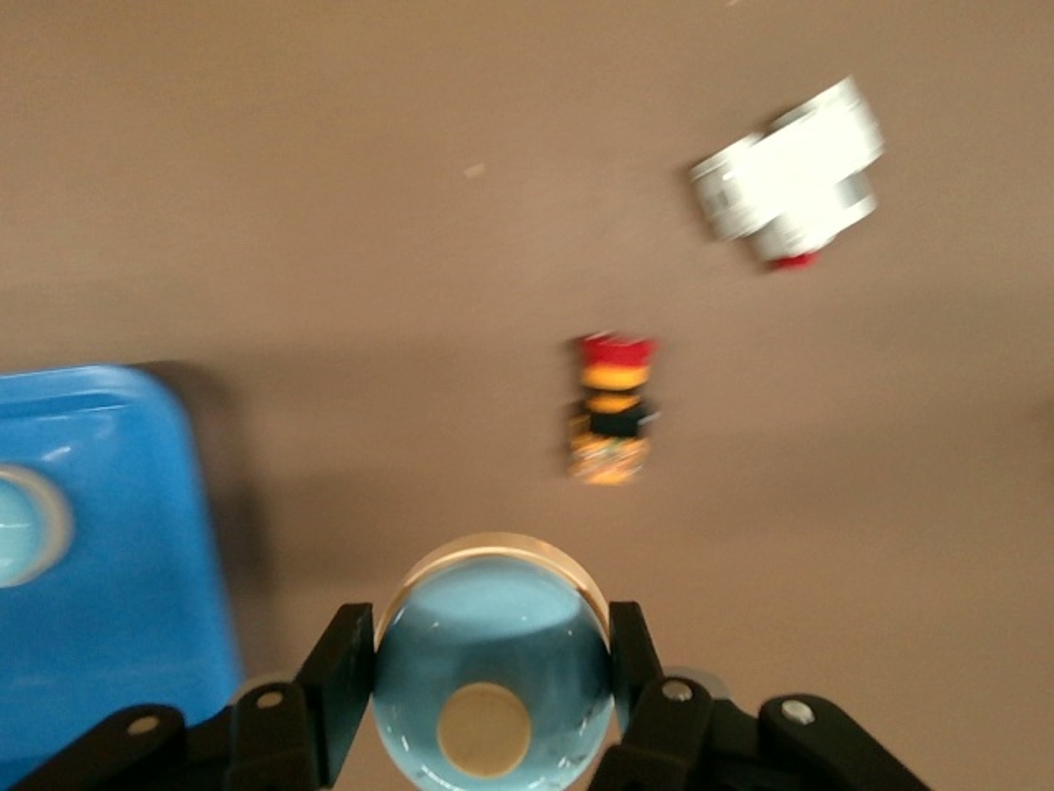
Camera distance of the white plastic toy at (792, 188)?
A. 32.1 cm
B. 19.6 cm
A
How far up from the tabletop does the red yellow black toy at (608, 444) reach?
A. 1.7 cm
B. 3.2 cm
B
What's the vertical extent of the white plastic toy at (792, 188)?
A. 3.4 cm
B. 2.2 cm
A
